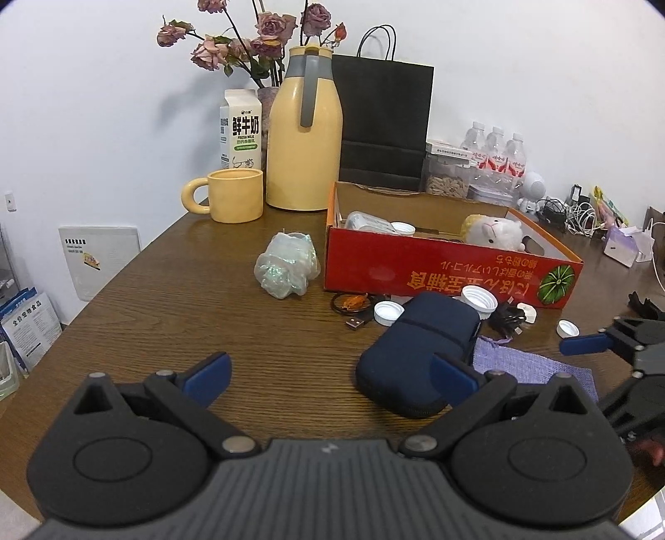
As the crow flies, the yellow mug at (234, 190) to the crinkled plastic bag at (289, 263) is 25.1 centimetres.
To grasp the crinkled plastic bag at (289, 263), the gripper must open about 5.3 centimetres.
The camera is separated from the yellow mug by 46.6 centimetres.
